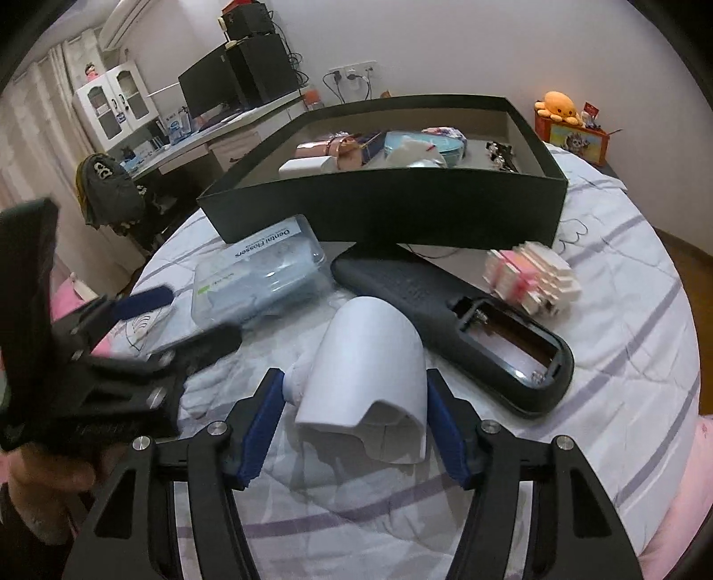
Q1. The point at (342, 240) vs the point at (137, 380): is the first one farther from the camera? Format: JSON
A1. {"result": true}

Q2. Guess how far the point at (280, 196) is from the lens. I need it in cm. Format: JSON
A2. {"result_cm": 17.6}

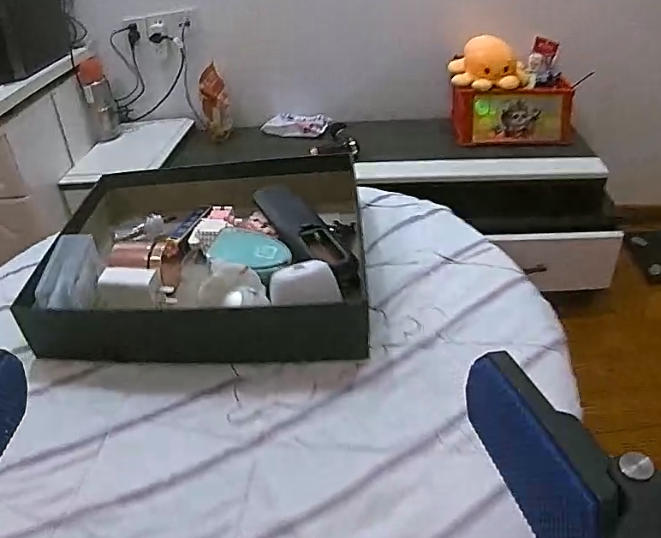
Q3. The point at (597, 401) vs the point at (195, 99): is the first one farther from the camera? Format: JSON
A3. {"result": false}

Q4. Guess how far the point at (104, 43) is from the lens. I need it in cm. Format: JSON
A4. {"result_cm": 143.7}

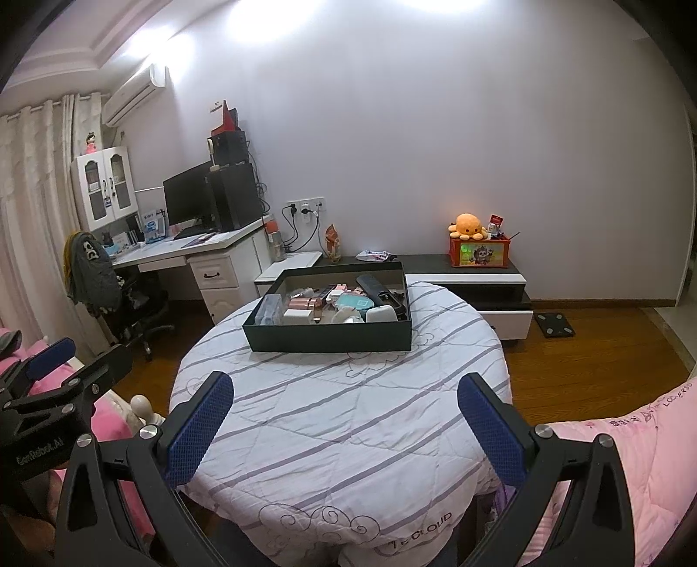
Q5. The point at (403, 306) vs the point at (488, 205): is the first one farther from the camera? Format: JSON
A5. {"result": false}

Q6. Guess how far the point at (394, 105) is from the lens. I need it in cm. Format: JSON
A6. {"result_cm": 119.4}

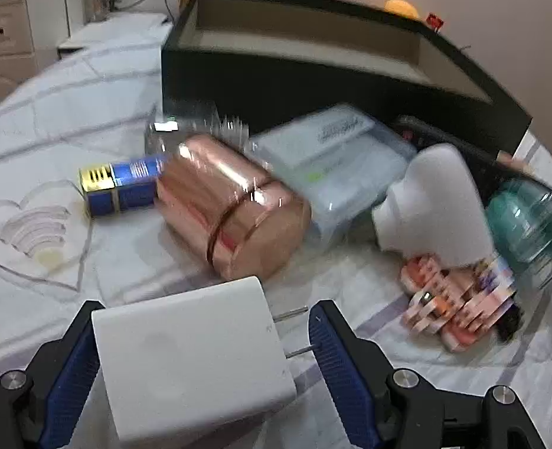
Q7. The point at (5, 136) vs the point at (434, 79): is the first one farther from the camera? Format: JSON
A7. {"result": false}

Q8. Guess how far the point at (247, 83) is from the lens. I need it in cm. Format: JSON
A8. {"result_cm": 20.7}

